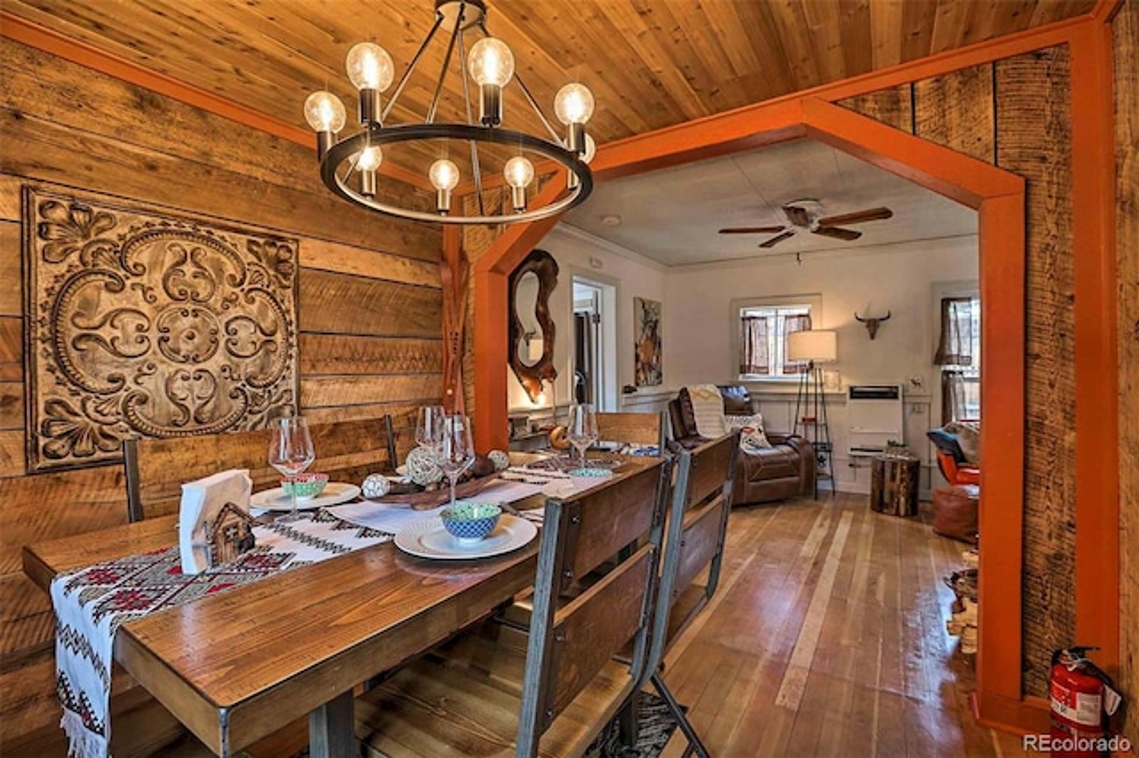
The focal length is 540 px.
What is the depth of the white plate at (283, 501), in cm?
151.6
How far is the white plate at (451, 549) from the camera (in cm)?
116.0
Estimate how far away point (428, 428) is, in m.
1.421
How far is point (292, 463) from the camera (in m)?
1.383
